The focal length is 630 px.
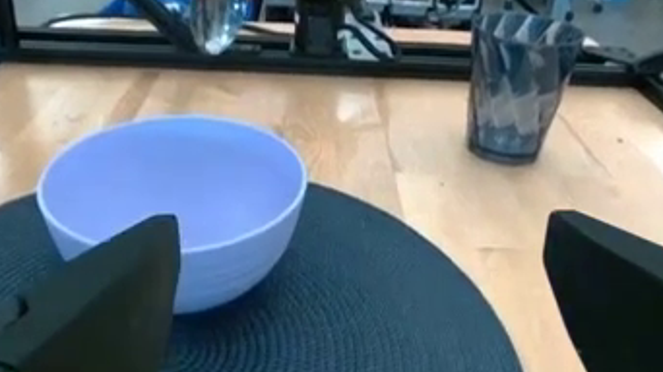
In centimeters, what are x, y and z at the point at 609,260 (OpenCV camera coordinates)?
(3.8, 1.0, 9.0)

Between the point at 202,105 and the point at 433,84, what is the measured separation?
256mm

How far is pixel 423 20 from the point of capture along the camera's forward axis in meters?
2.263

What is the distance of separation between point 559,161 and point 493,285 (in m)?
0.195

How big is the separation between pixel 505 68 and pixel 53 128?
0.395 meters

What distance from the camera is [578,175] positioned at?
542 millimetres

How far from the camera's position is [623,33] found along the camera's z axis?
3.529 meters

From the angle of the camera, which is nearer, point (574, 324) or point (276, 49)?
point (574, 324)

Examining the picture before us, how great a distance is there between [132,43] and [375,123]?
11.93 inches

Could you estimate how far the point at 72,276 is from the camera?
0.258 feet

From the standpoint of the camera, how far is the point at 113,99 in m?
0.610

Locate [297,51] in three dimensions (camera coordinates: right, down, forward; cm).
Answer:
(-3.9, -15.4, 70.5)

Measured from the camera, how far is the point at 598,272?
93mm

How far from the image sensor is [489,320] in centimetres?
37.9

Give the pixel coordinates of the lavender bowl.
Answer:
[177,204]

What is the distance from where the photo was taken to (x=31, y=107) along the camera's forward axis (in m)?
0.585

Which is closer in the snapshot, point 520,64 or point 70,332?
point 70,332

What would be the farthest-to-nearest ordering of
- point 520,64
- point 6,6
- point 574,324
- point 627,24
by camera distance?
point 627,24 > point 6,6 > point 520,64 > point 574,324
